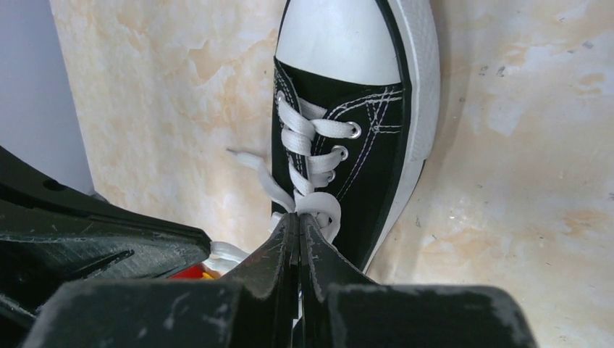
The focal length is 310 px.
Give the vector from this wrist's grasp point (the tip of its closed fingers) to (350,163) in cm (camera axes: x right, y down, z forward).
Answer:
(2.7, -2.7, 1.4)

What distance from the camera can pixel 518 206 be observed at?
14.7 cm

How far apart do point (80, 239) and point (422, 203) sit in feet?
0.562

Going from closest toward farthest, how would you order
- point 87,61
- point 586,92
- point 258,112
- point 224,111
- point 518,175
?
point 586,92 → point 518,175 → point 258,112 → point 224,111 → point 87,61

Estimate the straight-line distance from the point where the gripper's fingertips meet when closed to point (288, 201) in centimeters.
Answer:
3.5

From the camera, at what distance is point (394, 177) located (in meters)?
0.154

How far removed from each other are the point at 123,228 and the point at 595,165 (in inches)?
8.26

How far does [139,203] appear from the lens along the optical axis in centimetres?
42.5

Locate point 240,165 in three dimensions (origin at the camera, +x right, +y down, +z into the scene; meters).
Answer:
(-0.056, -0.009, 0.265)

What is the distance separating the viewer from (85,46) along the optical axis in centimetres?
38.3

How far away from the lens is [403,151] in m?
0.147

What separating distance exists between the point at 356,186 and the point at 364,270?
0.061 meters

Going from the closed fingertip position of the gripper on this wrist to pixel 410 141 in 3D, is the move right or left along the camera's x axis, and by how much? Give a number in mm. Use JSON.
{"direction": "right", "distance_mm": 52}

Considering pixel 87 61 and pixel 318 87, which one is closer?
pixel 318 87

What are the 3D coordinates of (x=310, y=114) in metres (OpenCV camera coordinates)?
(0.002, -0.030, 0.156)

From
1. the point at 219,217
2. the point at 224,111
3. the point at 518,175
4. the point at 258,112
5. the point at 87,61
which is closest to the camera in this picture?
the point at 518,175

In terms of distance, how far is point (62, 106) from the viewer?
1.621 ft

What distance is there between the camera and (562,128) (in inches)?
5.05

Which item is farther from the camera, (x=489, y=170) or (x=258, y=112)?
(x=258, y=112)

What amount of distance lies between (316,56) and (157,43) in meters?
0.214

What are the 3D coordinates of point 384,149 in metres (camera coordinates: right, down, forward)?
(0.037, -0.013, 0.149)

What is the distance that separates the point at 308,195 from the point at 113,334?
13.2cm

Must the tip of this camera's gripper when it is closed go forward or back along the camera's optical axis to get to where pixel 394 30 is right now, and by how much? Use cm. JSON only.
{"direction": "back", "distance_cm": 2.2}

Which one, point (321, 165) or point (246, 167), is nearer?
point (321, 165)

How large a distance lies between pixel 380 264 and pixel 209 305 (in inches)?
7.47

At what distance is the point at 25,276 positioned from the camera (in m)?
0.145

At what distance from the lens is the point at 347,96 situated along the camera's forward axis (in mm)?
143
